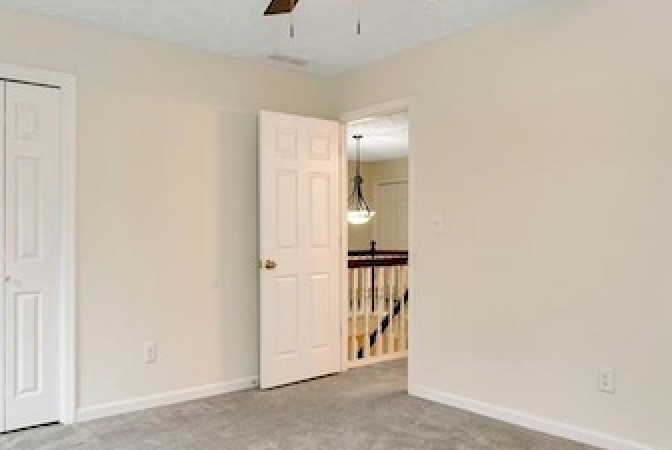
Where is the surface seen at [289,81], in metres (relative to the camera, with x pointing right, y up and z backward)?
(-0.38, 1.12, -4.56)

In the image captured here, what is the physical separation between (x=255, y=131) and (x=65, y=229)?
1.54 meters

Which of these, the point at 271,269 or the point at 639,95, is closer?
the point at 639,95

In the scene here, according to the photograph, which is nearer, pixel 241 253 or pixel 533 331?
pixel 533 331

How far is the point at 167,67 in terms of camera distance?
3864 millimetres

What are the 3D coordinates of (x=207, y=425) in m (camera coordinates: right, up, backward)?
(-0.77, -1.18, -3.39)

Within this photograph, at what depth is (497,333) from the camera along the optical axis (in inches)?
142

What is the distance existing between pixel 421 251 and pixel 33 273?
8.10ft

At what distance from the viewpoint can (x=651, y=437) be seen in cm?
293

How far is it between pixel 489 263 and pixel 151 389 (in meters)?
2.31

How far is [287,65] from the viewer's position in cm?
441

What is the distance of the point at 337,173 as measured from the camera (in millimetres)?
4662

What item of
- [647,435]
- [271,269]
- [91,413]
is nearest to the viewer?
[647,435]

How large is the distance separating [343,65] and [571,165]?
194cm

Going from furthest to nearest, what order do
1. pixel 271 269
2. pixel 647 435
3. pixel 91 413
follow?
pixel 271 269 > pixel 91 413 > pixel 647 435

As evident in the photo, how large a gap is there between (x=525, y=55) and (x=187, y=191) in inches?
90.5

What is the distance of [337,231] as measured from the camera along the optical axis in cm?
463

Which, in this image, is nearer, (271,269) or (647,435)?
(647,435)

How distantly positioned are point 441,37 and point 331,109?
120cm

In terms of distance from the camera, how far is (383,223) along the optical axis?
31.8 feet

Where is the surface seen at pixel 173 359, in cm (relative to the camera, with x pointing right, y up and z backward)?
(-110, -90, -385)

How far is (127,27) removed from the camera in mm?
3542

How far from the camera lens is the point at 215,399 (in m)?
3.92
